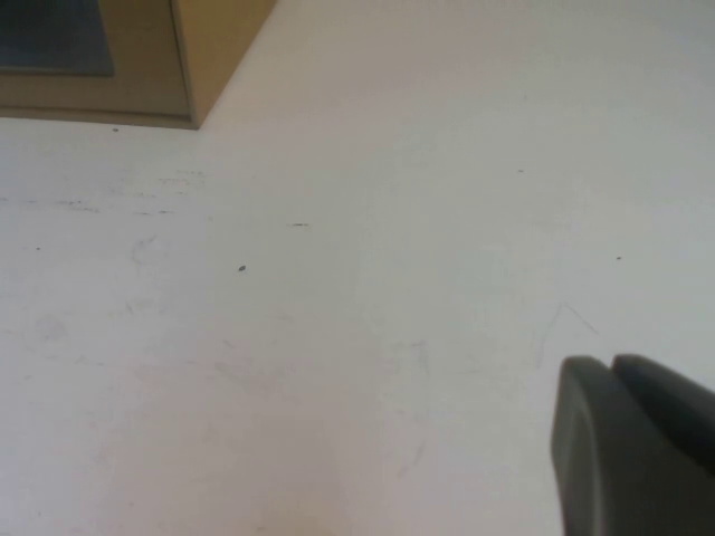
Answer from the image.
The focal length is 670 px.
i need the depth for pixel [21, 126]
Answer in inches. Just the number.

18.5

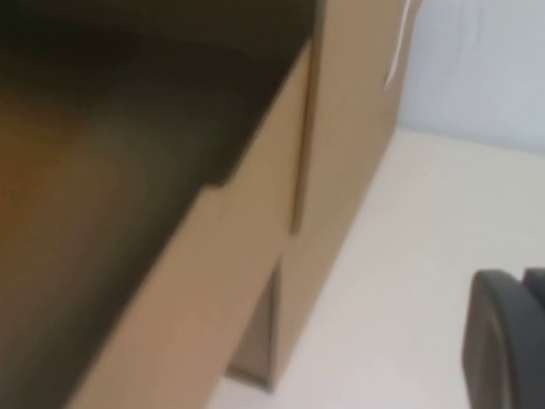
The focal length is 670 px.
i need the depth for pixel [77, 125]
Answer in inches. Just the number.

17.1

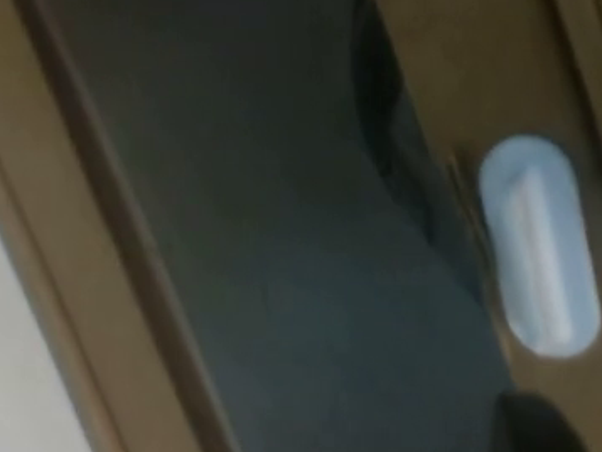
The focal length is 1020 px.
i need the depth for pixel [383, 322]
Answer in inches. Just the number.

8.1

